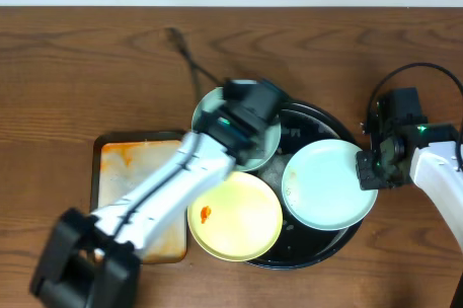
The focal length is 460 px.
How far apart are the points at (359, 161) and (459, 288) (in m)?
0.34
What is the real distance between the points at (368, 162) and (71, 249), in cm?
53.3
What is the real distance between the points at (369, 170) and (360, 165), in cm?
1.7
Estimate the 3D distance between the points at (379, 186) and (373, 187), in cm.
1.0
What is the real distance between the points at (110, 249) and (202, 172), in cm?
13.2
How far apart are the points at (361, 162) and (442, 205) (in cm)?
25.1
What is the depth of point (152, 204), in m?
0.48
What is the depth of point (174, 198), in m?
0.49
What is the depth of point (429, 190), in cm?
57.7
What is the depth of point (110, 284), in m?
0.43
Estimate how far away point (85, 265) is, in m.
0.48
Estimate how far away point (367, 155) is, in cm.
79.3
